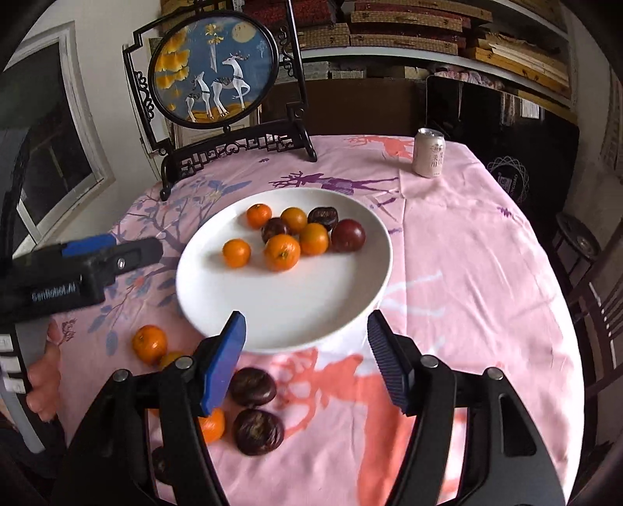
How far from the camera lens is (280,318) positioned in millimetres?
235

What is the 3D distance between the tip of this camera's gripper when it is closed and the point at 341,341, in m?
0.10

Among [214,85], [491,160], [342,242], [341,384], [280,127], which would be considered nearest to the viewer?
[341,384]

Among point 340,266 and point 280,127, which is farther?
point 280,127

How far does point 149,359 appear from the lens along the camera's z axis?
19.4 centimetres

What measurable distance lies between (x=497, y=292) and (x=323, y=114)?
112.1 cm

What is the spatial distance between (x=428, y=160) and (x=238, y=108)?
0.43 metres

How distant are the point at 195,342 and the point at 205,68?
1.783ft

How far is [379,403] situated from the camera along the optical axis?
0.546 ft

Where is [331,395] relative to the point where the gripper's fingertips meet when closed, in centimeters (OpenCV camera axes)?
(1.9, 8.4, 5.0)

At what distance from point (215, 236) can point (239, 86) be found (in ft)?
1.22

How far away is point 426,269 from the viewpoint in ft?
0.85

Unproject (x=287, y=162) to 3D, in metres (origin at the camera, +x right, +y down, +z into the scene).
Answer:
(-0.047, -0.209, 0.518)

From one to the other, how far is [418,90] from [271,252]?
43.09 inches

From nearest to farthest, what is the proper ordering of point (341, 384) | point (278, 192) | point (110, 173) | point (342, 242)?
1. point (341, 384)
2. point (342, 242)
3. point (278, 192)
4. point (110, 173)

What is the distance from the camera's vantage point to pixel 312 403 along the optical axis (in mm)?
175

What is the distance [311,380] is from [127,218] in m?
0.55

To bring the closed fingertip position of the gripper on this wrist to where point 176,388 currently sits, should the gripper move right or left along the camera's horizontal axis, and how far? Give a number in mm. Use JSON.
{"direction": "left", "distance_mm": 44}

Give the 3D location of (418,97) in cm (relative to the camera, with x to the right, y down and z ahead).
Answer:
(51.0, -72.6, 85.2)

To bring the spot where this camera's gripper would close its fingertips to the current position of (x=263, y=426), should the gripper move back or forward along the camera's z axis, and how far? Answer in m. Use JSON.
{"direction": "forward", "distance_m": 0.020}

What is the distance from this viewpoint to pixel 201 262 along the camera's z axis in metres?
0.29

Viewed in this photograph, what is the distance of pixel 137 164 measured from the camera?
3.667 ft

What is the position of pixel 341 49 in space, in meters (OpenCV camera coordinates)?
(0.160, -0.983, 0.830)

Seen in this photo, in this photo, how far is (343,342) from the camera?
214mm

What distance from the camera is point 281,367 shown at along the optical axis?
0.20 m

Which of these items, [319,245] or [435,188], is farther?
[435,188]
